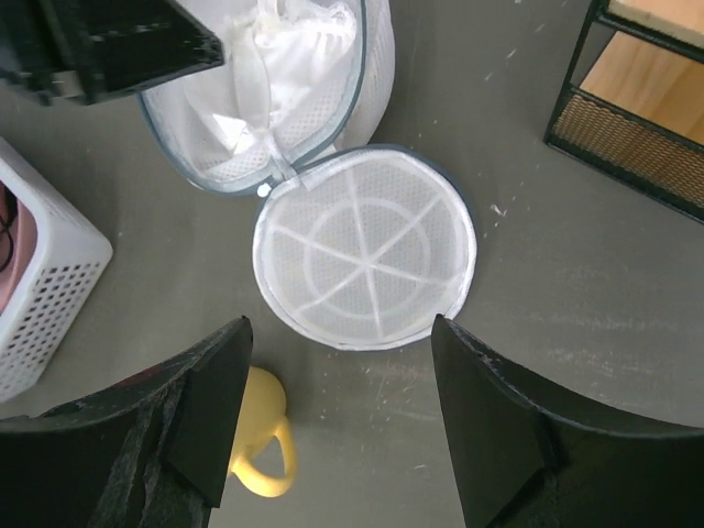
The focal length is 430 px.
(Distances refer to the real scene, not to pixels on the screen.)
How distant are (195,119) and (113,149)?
0.197 metres

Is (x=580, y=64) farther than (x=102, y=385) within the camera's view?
No

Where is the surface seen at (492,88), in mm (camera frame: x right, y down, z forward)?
(111, -141, 337)

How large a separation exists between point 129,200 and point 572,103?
0.412 metres

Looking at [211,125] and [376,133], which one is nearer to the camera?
[211,125]

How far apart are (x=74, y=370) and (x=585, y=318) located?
0.494m

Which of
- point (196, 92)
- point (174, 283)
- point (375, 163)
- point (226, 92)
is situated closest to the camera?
point (375, 163)

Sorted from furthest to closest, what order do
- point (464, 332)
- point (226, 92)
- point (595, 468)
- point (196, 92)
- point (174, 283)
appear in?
point (174, 283)
point (226, 92)
point (196, 92)
point (464, 332)
point (595, 468)

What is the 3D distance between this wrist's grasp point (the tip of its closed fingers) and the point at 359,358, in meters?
0.218

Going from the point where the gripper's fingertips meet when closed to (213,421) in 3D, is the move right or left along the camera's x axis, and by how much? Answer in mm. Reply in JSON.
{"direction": "left", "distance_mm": 30}

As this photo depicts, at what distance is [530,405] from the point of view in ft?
0.253

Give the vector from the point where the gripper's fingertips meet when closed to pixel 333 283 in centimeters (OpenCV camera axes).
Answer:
(-0.9, -0.9, 16.5)

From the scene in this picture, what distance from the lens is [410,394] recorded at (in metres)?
0.344

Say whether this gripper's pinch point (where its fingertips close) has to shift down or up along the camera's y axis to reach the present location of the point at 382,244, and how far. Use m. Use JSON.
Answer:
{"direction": "up", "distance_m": 0.036}

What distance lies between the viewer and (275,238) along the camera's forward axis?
307 mm

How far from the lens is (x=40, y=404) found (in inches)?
18.47

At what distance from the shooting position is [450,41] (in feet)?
1.146

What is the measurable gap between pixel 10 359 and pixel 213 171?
0.908ft

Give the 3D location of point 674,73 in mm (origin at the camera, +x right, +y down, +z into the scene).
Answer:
(216, -130, 285)

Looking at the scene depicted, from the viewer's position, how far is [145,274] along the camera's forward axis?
434 millimetres

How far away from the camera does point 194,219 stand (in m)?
0.419

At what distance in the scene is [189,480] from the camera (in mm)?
90

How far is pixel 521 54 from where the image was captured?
0.331m

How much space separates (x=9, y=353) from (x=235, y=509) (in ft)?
0.813

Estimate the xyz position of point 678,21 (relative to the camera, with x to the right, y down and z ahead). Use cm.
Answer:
(11.9, -8.9, 15.5)

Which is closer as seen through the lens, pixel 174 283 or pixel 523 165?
pixel 523 165

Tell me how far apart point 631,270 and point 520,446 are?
28.3 cm
